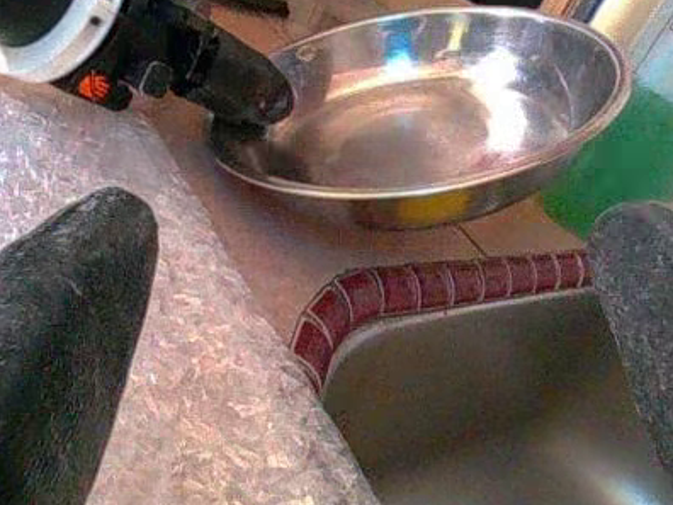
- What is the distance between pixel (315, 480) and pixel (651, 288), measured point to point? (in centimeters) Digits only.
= 9.0
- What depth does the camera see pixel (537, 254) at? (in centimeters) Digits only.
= 32.6
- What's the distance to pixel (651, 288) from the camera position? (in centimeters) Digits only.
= 8.7
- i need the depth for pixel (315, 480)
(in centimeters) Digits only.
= 15.2
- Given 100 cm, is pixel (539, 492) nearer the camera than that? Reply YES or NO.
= YES
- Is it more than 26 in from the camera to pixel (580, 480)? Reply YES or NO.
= NO
